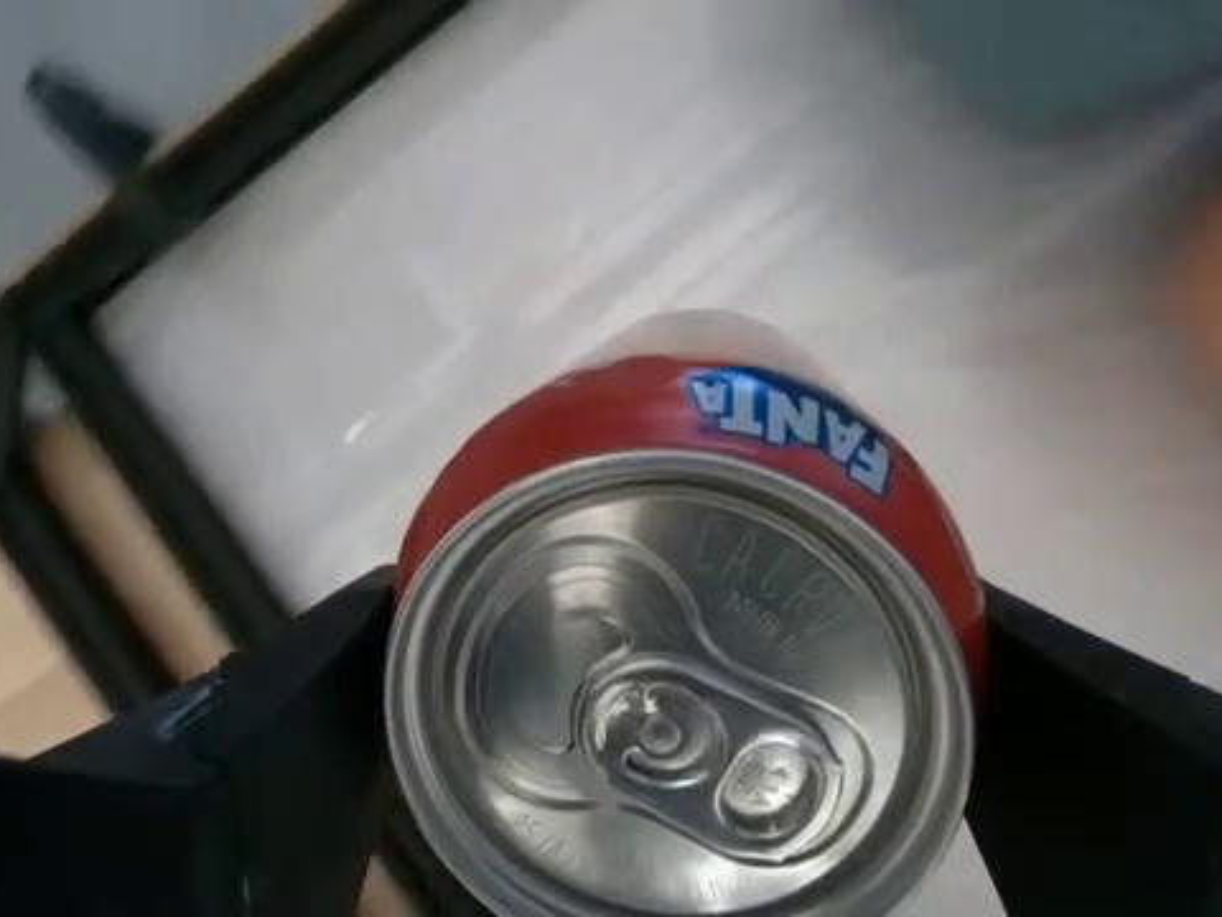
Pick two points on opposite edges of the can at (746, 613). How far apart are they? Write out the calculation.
Real size ≈ 5.6 cm
Opposite edges: (397, 616), (980, 612)
Size in the image = √((980 − 397)² + (616 − 612)²) = 583 px
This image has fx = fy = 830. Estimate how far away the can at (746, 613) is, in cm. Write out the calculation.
Depth = focal length × real size / size in the image = 830 × 5.6 / 583 = 8.0 cm
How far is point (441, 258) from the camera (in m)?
0.304
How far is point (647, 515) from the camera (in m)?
0.076
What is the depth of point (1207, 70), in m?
0.269
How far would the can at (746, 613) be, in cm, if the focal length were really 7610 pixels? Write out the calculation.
Depth = focal length × real size / size in the image = 7610 × 5.6 / 583 = 73.1 cm
